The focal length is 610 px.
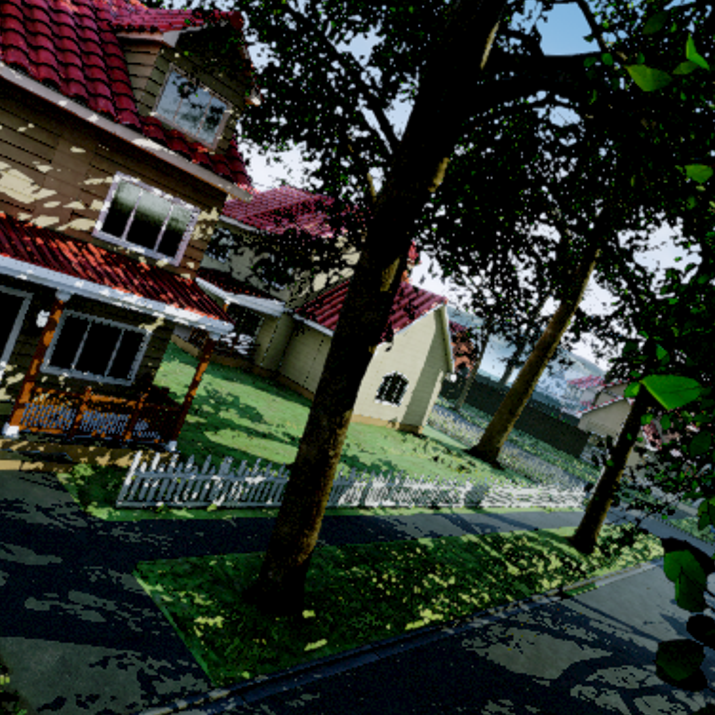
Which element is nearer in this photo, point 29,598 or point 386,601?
point 29,598

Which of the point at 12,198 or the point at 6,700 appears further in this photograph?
the point at 12,198

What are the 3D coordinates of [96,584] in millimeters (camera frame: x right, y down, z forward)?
(-3595, 3197, 8900)

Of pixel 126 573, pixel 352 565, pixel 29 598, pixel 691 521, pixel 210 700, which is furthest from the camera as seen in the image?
pixel 691 521

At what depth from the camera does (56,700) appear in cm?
682

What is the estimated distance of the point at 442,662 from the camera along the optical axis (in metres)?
10.4

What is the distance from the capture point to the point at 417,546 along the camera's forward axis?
1517cm

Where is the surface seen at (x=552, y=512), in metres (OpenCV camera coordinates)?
(8.45, 6.67, 25.28)

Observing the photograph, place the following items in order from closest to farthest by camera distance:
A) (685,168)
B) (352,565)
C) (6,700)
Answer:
1. (685,168)
2. (6,700)
3. (352,565)

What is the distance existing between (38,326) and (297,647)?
8032mm

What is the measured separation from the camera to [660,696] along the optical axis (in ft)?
40.1

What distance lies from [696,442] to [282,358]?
26.9 m

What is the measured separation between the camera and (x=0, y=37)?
35.6ft

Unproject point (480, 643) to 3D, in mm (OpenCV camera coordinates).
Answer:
(2446, 5591, 11623)

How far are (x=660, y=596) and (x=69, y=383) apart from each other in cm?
1904

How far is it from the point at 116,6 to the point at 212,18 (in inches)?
163

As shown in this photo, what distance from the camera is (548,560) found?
18548 millimetres

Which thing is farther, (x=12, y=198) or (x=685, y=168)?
(x=12, y=198)

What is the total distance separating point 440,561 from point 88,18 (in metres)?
14.3

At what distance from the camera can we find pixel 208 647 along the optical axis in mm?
8561

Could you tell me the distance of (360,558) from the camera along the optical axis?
1320cm

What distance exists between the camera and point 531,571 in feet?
55.0

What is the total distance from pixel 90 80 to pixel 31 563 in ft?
28.7
